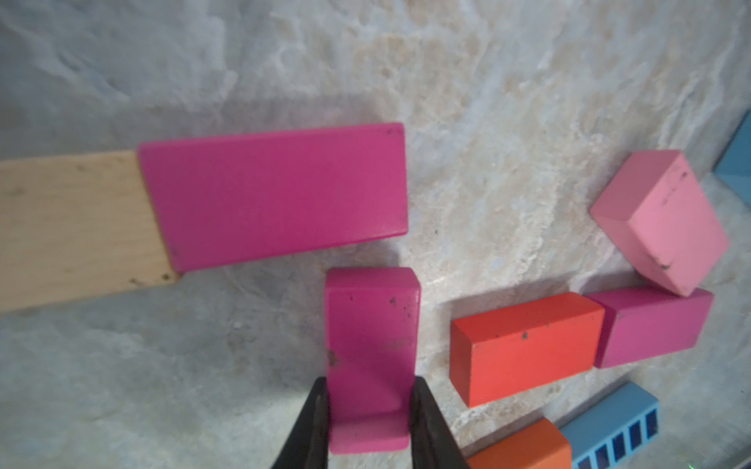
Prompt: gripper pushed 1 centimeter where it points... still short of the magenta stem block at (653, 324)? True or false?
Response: True

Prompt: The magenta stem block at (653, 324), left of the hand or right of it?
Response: Right, no doubt.

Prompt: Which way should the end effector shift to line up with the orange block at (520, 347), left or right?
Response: My answer: right.

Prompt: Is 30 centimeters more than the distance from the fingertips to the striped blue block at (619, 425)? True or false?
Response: True

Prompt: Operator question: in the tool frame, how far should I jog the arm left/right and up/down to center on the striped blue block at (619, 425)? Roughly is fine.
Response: Shift 13 centimeters to the right and 6 centimeters down.

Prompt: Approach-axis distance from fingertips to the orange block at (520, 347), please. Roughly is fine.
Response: Still 1 centimeter.

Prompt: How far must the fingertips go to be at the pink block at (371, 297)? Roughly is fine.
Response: About 4 centimeters.

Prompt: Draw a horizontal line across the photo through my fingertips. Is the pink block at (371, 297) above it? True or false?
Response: True.

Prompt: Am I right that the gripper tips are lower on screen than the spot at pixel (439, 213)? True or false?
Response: True.

